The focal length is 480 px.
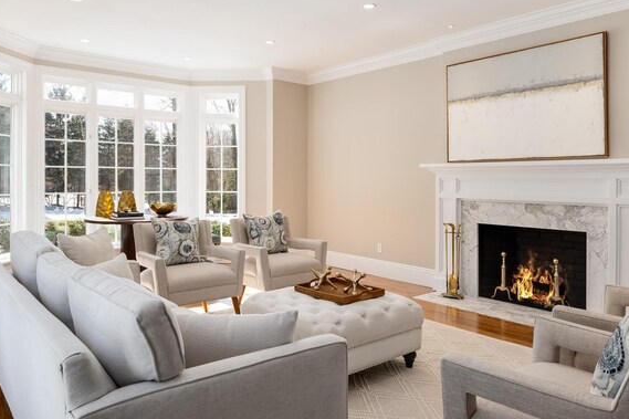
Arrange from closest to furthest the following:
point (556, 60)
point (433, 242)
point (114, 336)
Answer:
point (114, 336) < point (556, 60) < point (433, 242)

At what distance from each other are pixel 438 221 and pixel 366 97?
6.57 ft

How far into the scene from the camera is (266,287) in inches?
175

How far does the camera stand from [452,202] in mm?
5239

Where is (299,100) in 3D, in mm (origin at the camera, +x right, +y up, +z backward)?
(-227, 1615, -7092)

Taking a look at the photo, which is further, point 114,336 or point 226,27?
point 226,27

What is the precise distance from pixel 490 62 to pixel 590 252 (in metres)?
2.10

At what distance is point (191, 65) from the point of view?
21.7 ft

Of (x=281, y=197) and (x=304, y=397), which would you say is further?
(x=281, y=197)

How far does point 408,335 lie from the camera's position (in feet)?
10.0

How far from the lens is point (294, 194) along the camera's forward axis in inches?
279

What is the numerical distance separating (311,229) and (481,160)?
9.90 feet

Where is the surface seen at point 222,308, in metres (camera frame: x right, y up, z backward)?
(-0.87, -0.95, -4.58)

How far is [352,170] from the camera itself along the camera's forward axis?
6.57 metres

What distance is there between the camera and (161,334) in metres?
1.34

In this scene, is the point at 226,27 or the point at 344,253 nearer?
the point at 226,27

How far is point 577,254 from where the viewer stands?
4448 mm

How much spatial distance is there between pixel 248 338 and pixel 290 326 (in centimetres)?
15

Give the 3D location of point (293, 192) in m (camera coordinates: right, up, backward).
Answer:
(-0.31, 0.24, -7.06)

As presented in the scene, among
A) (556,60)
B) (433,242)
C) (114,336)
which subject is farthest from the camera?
(433,242)

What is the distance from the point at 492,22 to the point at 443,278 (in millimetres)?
2706

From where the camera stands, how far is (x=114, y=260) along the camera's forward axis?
263cm

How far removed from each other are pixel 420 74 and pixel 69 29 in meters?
3.89
